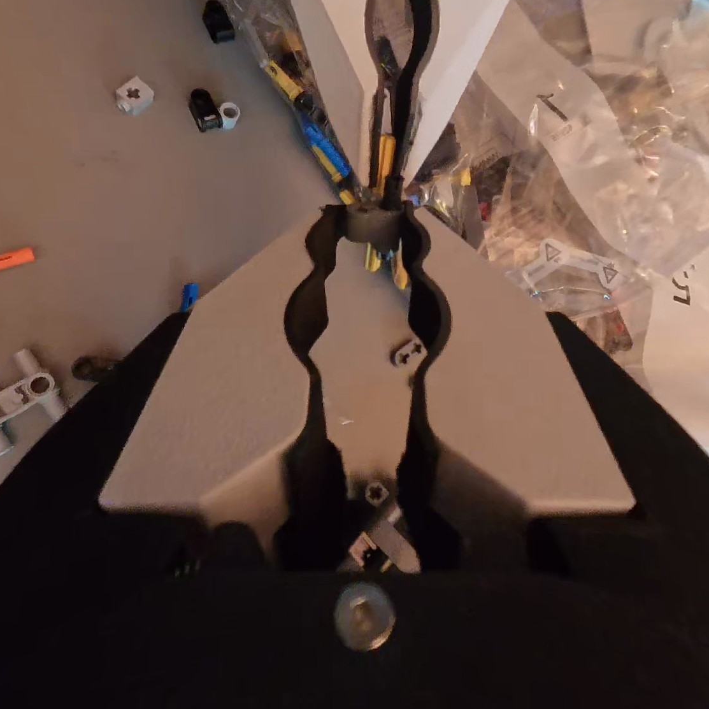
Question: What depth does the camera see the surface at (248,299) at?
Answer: about 3.8 in

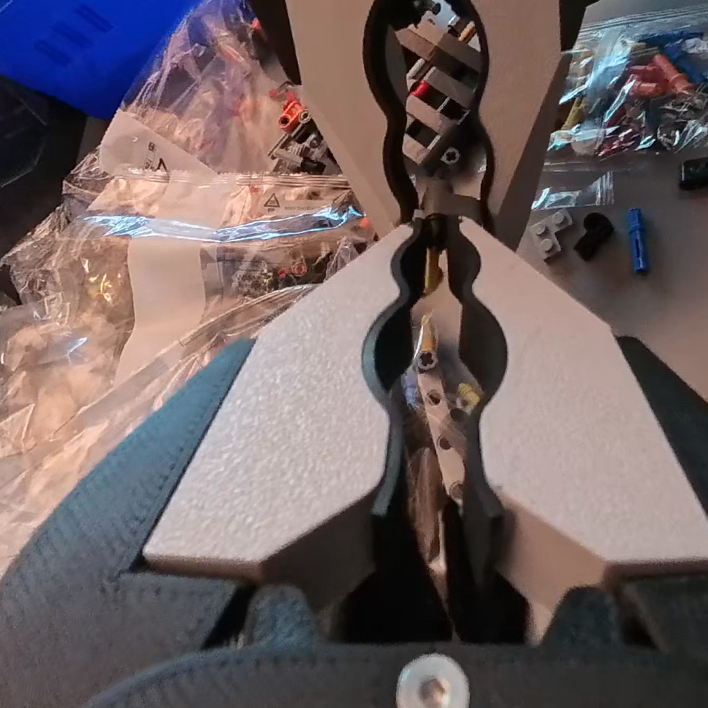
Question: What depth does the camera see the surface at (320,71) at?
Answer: about 5.7 in

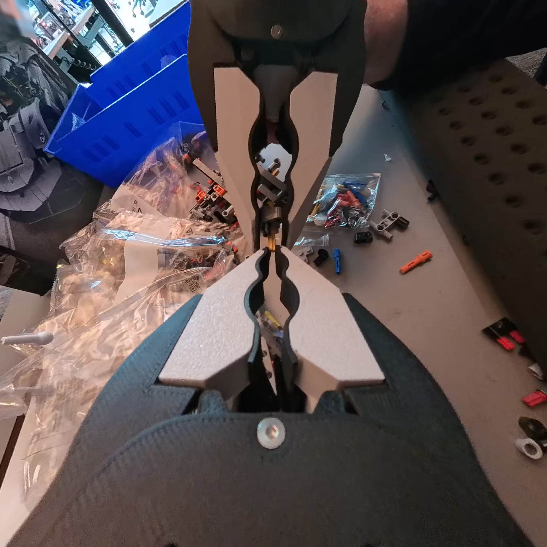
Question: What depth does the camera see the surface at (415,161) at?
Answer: about 8.7 in

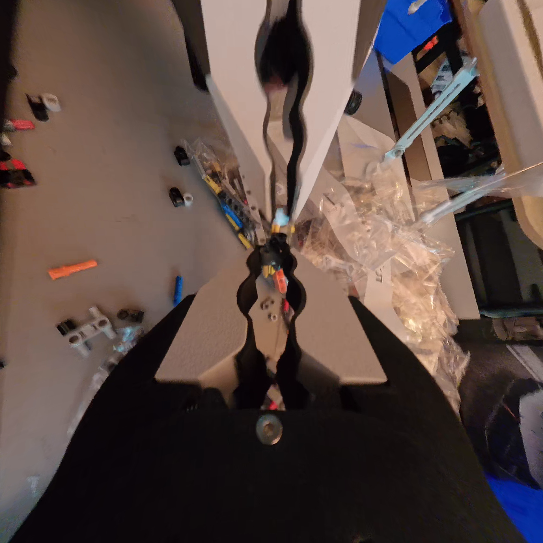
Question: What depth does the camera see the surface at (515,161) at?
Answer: about 7.9 in

